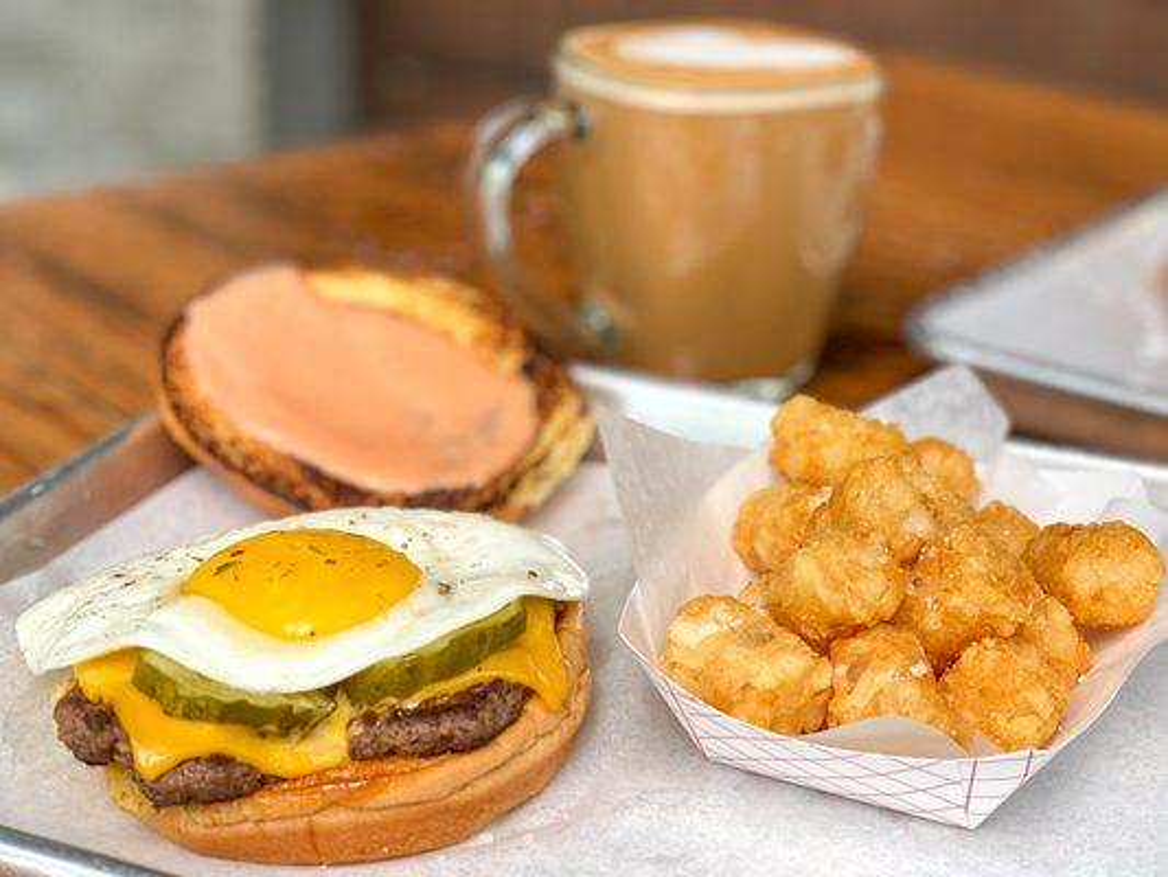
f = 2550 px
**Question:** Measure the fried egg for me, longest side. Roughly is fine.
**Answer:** About 11 centimeters.

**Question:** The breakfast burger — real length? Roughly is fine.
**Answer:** About 11 centimeters.

